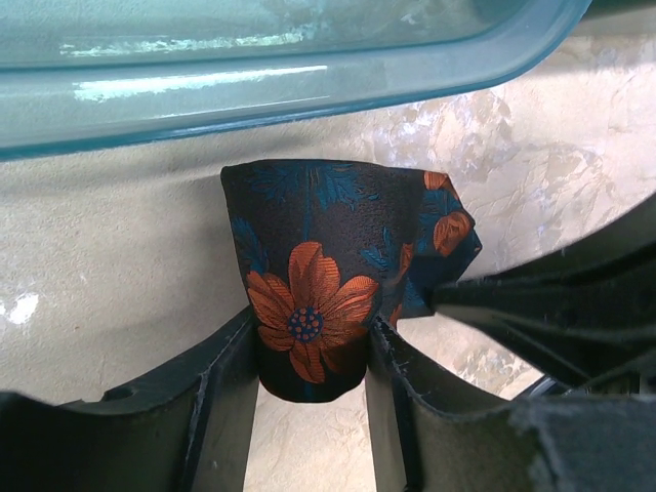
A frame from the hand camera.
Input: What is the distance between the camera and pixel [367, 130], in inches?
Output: 7.2 inches
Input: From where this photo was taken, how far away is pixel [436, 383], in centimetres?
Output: 7.8 centimetres
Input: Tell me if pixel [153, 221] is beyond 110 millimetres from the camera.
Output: yes
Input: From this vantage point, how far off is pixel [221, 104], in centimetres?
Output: 7.3 centimetres
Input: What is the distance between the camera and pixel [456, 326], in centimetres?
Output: 24.4 centimetres
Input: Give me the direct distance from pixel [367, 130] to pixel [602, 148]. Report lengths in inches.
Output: 8.4 inches
